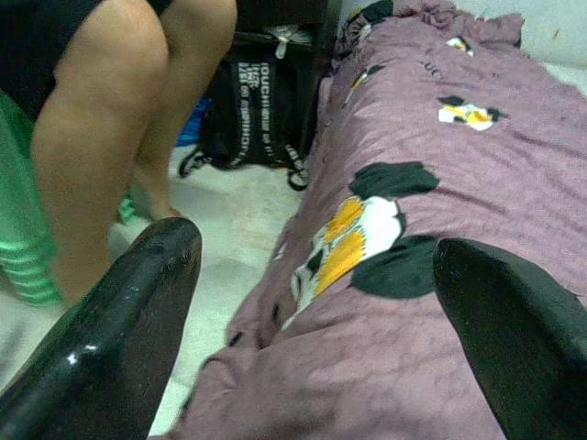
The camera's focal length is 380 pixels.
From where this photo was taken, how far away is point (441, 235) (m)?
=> About 0.336 meters.
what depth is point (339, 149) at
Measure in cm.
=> About 59.4 centimeters.
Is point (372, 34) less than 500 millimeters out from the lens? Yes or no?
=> No.
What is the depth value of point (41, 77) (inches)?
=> About 16.9 inches.
